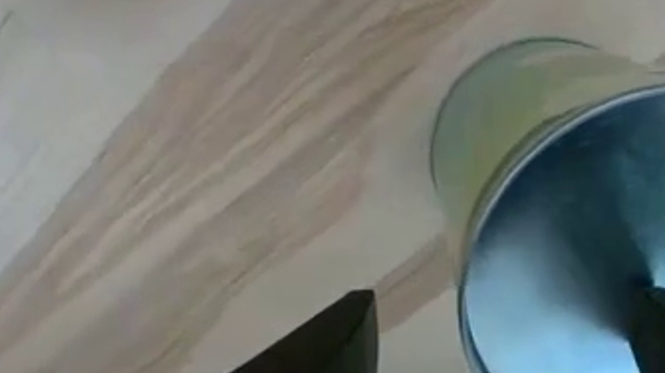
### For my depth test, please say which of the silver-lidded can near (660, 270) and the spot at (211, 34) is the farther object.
The spot at (211, 34).

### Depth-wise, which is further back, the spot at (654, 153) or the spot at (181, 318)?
The spot at (181, 318).

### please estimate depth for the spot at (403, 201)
19.2 cm.

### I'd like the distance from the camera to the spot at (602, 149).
10.0 cm.

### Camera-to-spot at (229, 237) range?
20.0 cm.

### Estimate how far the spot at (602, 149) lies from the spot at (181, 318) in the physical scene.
15.0 cm.

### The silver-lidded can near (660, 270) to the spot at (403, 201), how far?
9.5 cm.

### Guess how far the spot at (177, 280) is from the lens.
20.6 cm.

